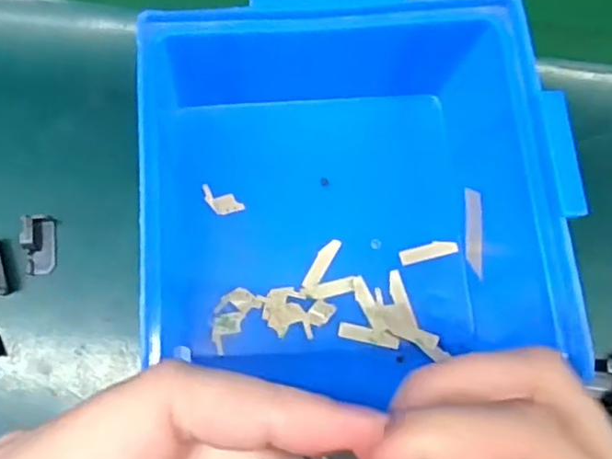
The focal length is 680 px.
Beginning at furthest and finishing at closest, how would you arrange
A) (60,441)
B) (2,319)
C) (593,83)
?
(593,83) → (2,319) → (60,441)

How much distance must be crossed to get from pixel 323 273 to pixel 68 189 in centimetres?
10.5

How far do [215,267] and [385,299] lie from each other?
63 millimetres

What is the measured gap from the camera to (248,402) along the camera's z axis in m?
0.136

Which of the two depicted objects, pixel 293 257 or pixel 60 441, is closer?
pixel 60 441

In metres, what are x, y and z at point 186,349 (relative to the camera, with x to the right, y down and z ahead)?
(-0.044, 0.043, 0.242)

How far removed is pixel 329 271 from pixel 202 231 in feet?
0.163

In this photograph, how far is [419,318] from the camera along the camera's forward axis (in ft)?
0.829

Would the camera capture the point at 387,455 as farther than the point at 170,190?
No

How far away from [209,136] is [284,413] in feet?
0.472

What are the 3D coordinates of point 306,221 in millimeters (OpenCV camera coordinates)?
(-1, -3, 259)

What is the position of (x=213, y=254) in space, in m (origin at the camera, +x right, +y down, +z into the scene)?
(-0.035, 0.009, 0.252)

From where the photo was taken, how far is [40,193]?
0.254 metres

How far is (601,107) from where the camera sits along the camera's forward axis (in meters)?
0.293

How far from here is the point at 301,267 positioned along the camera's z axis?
254 millimetres

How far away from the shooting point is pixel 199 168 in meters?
0.256

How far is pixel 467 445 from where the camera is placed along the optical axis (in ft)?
0.478

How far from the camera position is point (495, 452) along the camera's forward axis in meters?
0.144

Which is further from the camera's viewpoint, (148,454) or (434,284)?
(434,284)

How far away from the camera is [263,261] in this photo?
0.253m

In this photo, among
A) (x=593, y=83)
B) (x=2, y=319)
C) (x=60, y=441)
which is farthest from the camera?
(x=593, y=83)

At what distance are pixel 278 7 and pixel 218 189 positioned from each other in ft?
0.250

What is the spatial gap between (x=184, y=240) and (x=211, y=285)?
2.0 centimetres
